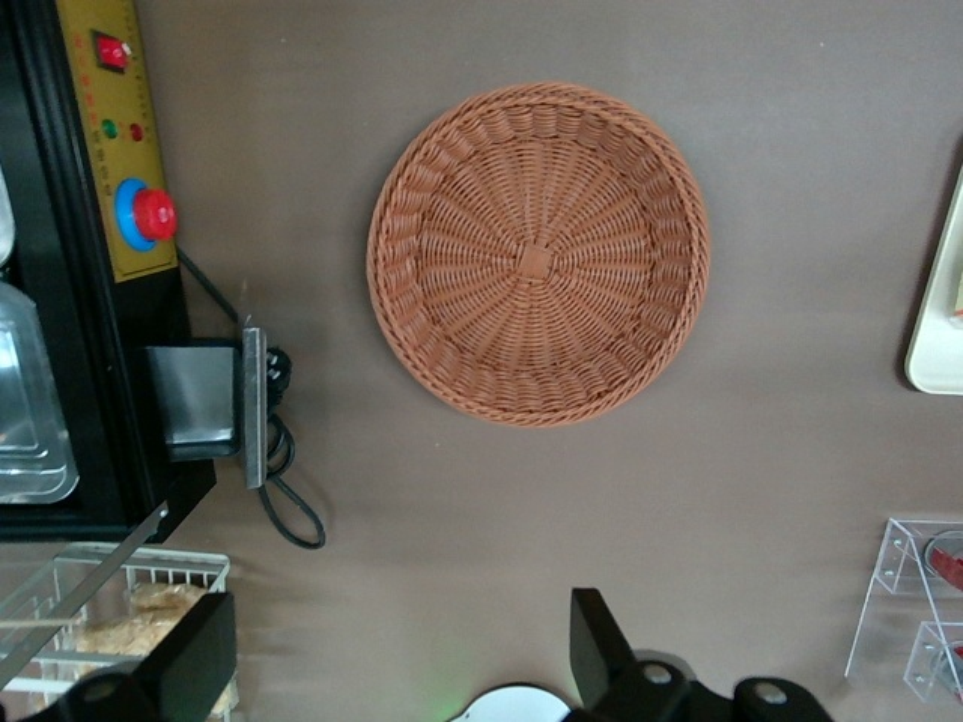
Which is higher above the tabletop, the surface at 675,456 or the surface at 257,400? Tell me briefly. It's the surface at 257,400.
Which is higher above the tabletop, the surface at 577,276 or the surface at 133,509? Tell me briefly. The surface at 133,509 is higher.
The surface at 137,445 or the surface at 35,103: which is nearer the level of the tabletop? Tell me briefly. The surface at 137,445 is lower.
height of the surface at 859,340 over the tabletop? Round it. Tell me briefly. Its height is 0 cm.
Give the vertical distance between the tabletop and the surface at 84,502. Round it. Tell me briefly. It's 15 cm up.
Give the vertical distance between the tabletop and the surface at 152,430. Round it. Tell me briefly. It's 10 cm up.
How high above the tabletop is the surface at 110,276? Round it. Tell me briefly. Its height is 12 cm.
